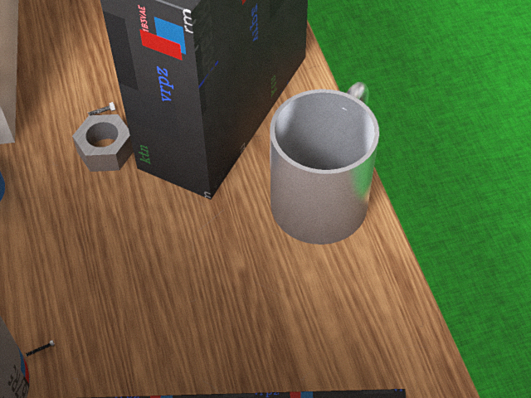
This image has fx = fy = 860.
From this vantage point, how far off is the mug at pixel [323, 145]? (Unit: centimetres)
Answer: 62.7 centimetres
what is distance between the mug at pixel [323, 145] and the nut at pixel [98, 133]
(Unit: centimetres)
Answer: 17.4 centimetres
Is the point at [250, 97] in excess of 25 centimetres from the lens?
Answer: yes
How far is the nut at pixel [98, 133] from me, looking through this camera? (Unit: centimetres)
Answer: 65.9 centimetres
What distance separates the point at [266, 303] from the camera? (Unit: centimetres)
Answer: 58.5 centimetres
